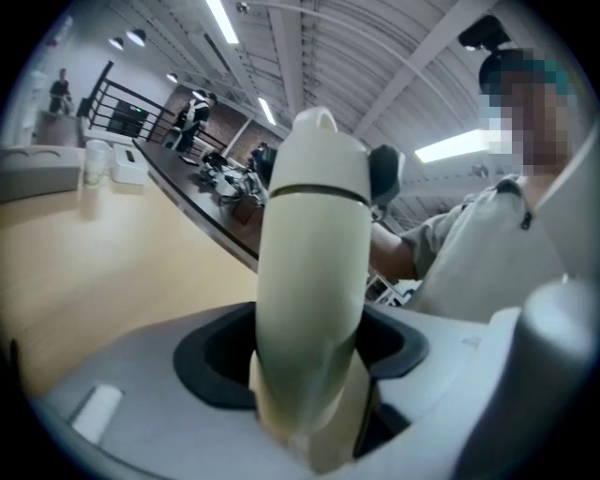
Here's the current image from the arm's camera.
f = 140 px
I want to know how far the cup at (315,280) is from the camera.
7.3 cm
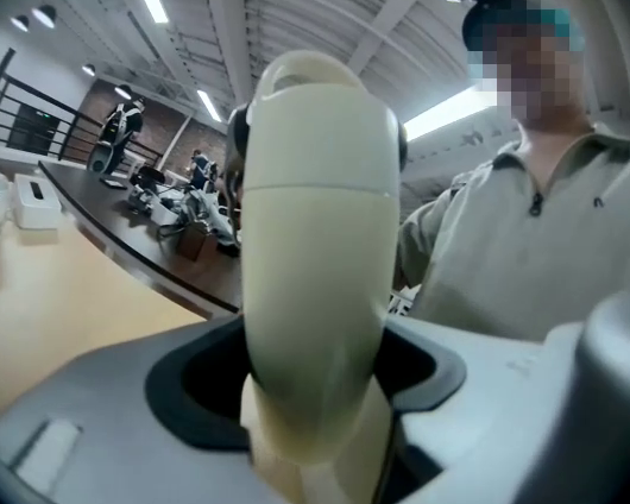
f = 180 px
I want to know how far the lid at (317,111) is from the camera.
5.2 cm
